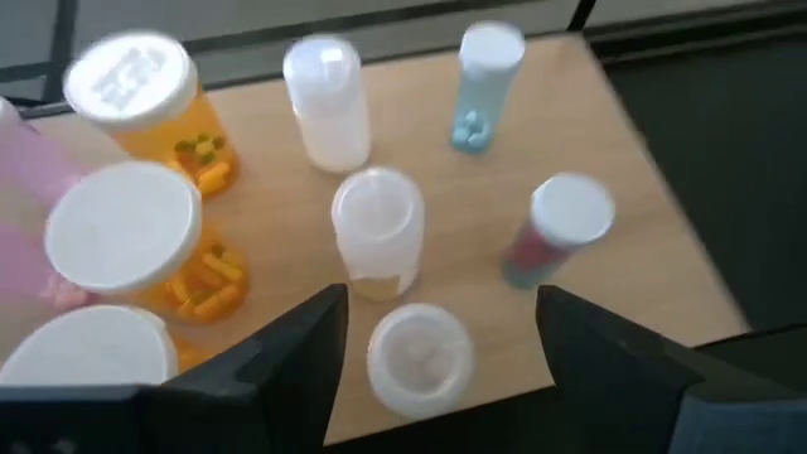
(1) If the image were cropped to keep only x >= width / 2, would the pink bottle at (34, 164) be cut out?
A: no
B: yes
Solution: B
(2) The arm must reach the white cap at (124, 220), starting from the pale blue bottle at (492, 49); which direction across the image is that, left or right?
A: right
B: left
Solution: B
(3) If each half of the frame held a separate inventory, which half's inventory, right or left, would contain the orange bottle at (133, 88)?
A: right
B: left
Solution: B
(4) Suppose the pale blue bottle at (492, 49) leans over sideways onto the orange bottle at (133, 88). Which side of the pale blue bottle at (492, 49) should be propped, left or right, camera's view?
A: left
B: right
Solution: A
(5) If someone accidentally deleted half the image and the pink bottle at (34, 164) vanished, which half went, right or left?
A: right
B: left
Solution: B
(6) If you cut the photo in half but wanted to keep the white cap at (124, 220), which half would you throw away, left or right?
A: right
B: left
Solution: A
